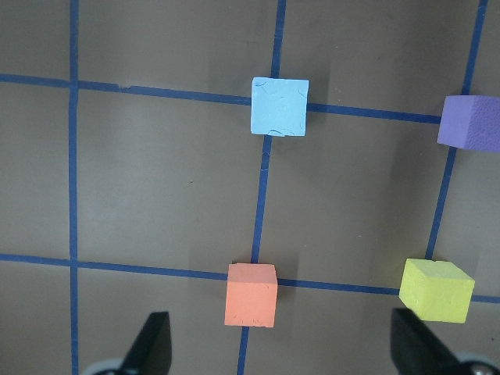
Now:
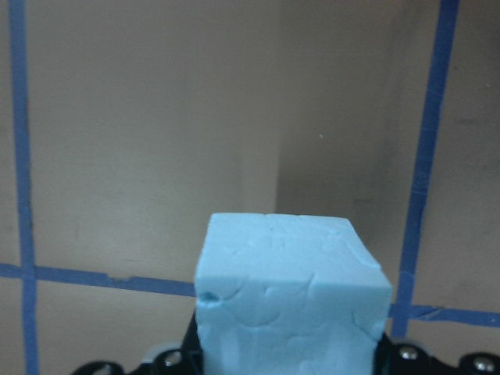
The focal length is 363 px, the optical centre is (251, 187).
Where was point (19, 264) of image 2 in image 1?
[68, 79]
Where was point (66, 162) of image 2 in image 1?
[97, 20]
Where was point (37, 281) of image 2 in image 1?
[79, 89]
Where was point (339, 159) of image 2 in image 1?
[238, 20]
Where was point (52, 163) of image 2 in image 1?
[90, 20]
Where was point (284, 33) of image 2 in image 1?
out of view
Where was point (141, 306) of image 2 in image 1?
[136, 103]
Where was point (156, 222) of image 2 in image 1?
[145, 54]
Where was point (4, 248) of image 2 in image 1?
[60, 70]
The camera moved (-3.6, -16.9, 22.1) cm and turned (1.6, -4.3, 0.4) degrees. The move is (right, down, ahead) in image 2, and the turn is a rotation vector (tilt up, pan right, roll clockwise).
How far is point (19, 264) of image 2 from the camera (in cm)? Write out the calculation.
Match in image 1: (68, 79)
Lens distortion: small
Corrected for the turn = (68, 79) rotated by (-1.6, 4.3, -0.4) degrees = (102, 95)
Parallax in y = 95 − 264 = -169 px
Pixels from centre = 95 − 187 = -92 px
Depth = (focal length × move down − pixels from centre × move ahead) / parallax = (363 × (-16.9) − (-92) × 22.1) / (-169) = (-6134.7 − (-2033.2)) / (-169) = -4101.5 / (-169) = 24.3 cm
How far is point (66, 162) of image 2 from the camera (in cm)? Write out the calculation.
Match in image 1: (97, 20)
Lens distortion: small
Corrected for the turn = (97, 20) rotated by (-1.6, 4.3, -0.4) degrees = (129, 38)
Parallax in y = 38 − 162 = -124 px
Pixels from centre = 38 − 187 = -149 px
Depth = (focal length × move down − pixels from centre × move ahead) / parallax = (363 × (-16.9) − (-149) × 22.1) / (-124) = (-6134.7 − (-3292.9)) / (-124) = -2841.8 / (-124) = 22.9 cm
